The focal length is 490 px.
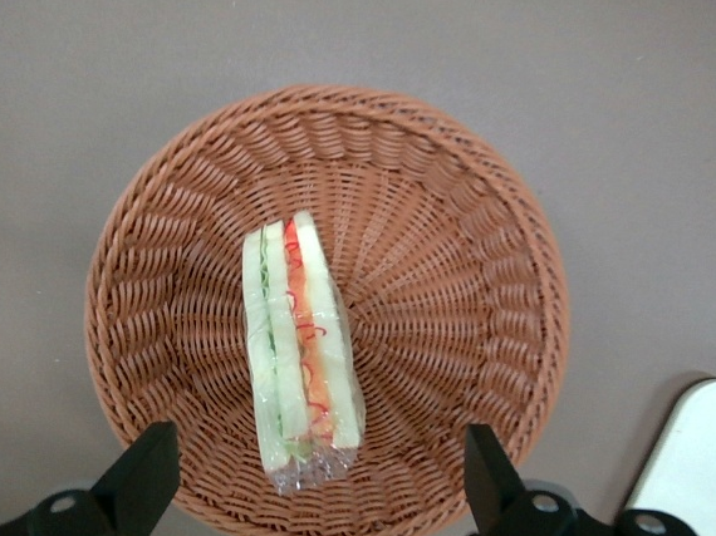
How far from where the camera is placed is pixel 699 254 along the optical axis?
0.352m

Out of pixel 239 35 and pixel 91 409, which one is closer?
pixel 239 35

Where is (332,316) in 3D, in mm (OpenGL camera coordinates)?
(-14, -27, -264)

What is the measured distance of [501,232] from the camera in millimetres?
305

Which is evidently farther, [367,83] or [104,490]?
[367,83]

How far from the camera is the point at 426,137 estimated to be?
28.5 centimetres

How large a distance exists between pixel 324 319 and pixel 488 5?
0.788 ft

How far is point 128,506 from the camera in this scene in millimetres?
116

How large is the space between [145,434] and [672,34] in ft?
1.308

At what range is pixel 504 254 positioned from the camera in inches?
12.33

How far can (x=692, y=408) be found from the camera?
362 mm

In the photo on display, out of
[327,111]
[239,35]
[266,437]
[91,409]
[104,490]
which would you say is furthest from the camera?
[91,409]

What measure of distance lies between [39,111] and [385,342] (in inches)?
11.09

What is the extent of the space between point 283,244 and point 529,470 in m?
0.256

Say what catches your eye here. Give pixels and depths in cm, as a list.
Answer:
- basket (457, 219): 33.4 cm
- tray (710, 471): 36.9 cm

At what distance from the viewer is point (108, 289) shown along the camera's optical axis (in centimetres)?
29.0

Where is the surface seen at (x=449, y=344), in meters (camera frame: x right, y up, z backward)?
(0.064, -0.054, -0.340)

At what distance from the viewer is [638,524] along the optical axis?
94 millimetres
